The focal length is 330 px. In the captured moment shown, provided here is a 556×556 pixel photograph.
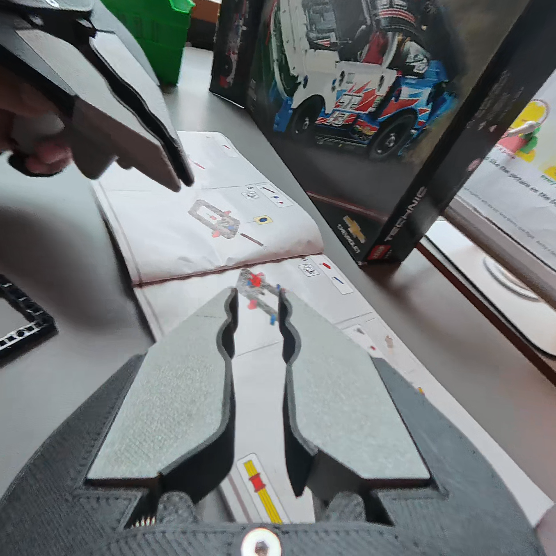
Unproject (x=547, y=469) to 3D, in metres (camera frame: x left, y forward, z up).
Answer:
(-0.202, 0.242, -0.147)

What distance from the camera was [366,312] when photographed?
11.88 inches

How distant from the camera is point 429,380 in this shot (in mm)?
265

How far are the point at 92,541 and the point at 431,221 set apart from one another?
1.208ft

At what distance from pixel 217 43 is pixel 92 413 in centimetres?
62.3

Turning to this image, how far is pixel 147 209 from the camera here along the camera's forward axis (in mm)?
314

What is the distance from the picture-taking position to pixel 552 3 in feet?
0.77

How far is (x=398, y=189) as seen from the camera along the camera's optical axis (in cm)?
31.7

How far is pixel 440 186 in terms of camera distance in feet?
1.04

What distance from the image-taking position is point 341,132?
38.6 cm

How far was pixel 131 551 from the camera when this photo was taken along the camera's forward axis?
43mm

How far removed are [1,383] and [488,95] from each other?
1.205 feet

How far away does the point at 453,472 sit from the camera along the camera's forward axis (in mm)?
62

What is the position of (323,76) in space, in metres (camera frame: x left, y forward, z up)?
(-0.048, 0.411, 0.217)

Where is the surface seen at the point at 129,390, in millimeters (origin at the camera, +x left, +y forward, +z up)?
(38, 78, -29)

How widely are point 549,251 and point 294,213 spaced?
0.23 meters

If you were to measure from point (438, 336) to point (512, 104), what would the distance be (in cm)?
19.0
